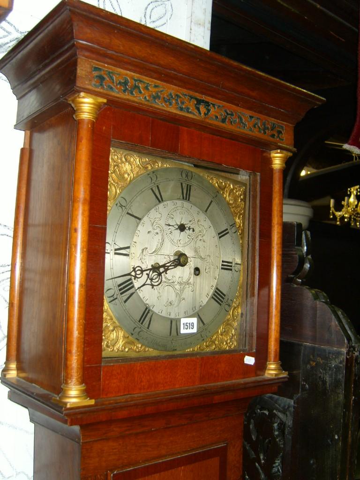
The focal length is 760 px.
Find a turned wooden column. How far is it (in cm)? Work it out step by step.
Location: (78, 251)
Edge pixels: (71, 402), (85, 95)
Size in the image = √((85 − 71)² + (402 − 95)²) = 307 px
Physical size ≈ 45.1 cm
Distance = focal length × physical size ÷ size in the image = 760 × 45.1 ÷ 307 = 111.6 cm
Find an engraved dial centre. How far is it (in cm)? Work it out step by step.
Location: (182, 245)
Edge pixels: (174, 200), (181, 317)
Size in the image = √((181 − 174)² + (317 − 200)²) = 117 px
Physical size ≈ 19.3 cm
Distance = focal length × physical size ÷ size in the image = 760 × 19.3 ÷ 117 = 125.4 cm
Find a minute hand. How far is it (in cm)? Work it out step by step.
Location: (154, 271)
Edge pixels: (106, 280), (187, 260)
Size in the image = √((187 − 106)² + (280 − 260)²) = 83 px
Physical size ≈ 13.3 cm
Distance = focal length × physical size ÷ size in the image = 760 × 13.3 ÷ 83 = 121.8 cm
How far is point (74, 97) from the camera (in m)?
1.13
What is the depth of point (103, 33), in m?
1.12
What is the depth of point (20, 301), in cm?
127.1
